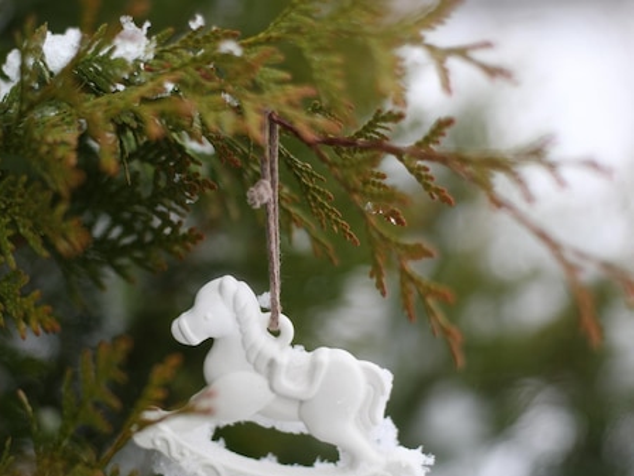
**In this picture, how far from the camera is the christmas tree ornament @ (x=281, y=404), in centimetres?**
36.7 cm

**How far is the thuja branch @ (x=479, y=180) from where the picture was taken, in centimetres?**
32.2 cm

